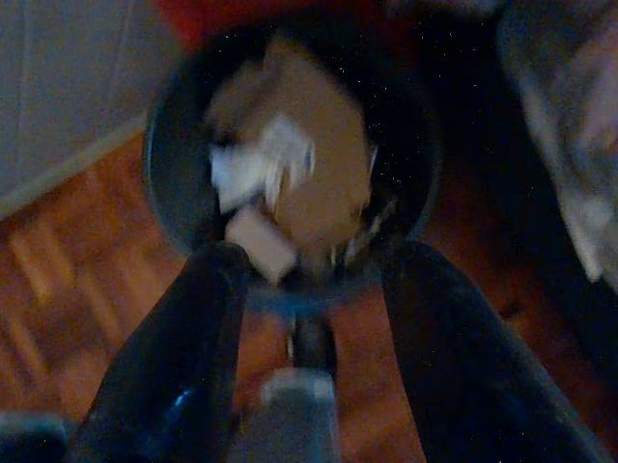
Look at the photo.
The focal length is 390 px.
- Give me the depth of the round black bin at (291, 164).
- Depth: 48.9 cm.
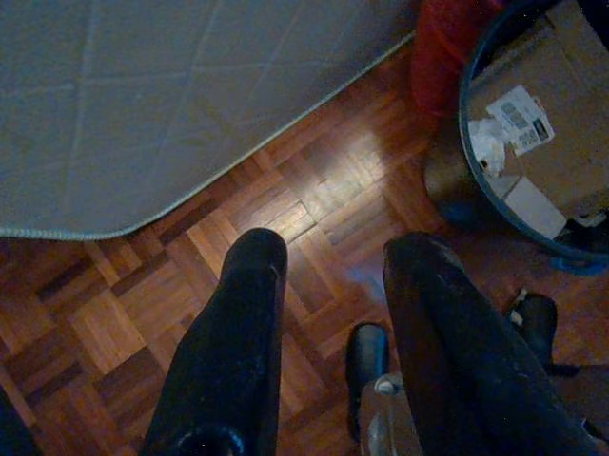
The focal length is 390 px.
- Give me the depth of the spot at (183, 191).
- Depth: 63.7 cm.
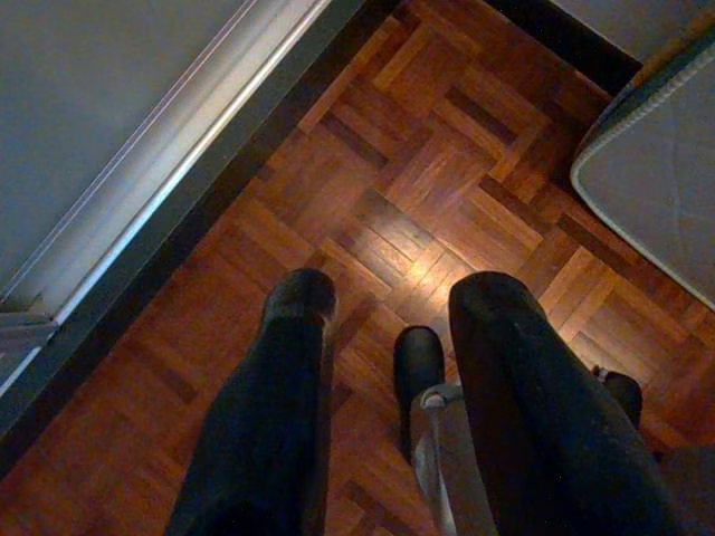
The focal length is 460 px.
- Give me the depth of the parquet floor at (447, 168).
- Depth: 65.3 cm.
